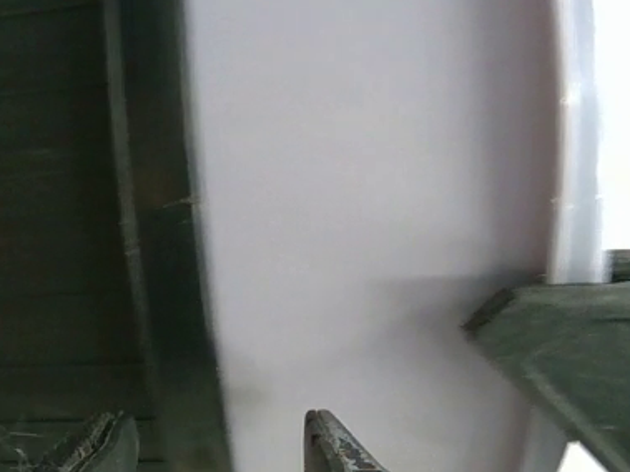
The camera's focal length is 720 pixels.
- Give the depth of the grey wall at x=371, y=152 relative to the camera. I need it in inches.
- 5.3 inches.
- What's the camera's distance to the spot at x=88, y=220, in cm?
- 14.6 centimetres.
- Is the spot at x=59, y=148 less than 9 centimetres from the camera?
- No.
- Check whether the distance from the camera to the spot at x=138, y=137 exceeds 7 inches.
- No.
